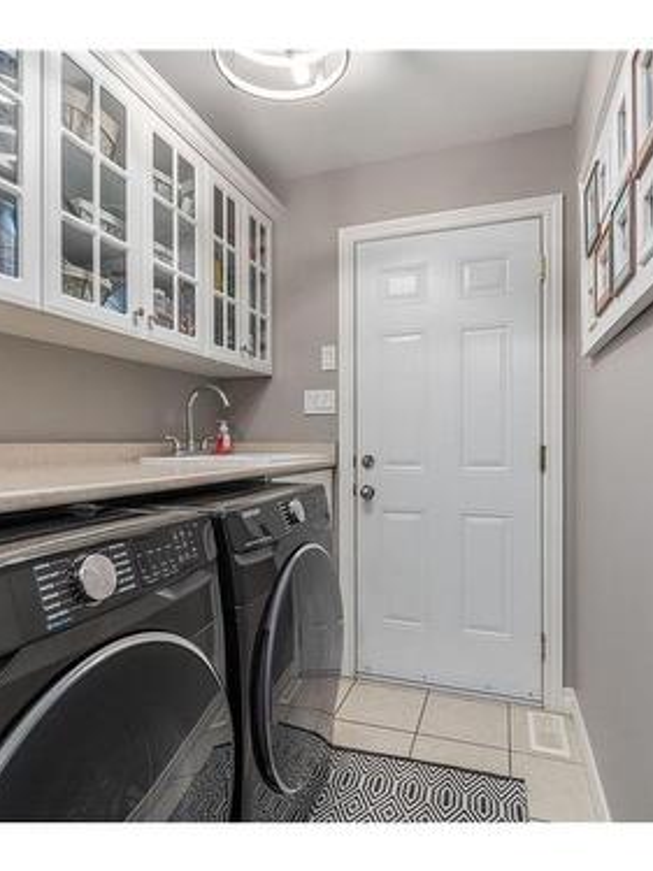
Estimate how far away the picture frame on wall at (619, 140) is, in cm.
115.4
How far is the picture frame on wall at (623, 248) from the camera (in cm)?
112.9
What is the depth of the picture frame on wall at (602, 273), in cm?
136.3
